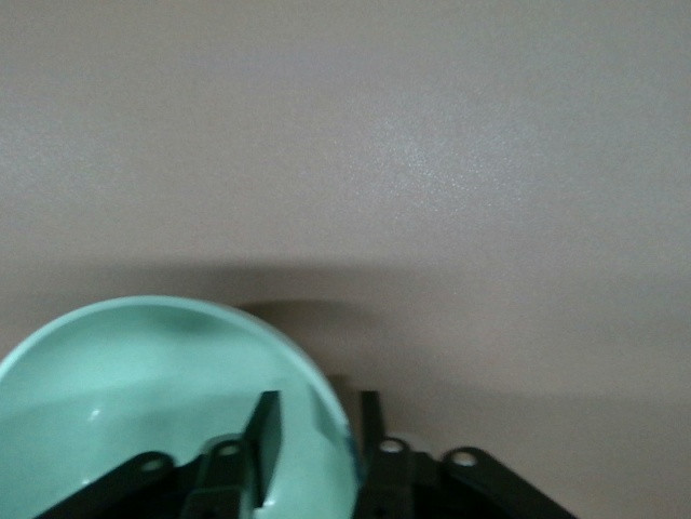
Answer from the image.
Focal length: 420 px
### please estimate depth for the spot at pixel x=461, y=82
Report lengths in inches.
6.6 inches.

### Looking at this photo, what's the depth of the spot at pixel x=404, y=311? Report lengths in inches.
6.9 inches.

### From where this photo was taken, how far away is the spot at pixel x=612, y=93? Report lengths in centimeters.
16.5 centimeters.

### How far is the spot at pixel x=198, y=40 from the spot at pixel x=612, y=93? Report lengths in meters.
0.168 meters.

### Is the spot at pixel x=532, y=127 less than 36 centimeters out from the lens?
Yes.

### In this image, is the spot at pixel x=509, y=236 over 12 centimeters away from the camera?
Yes.

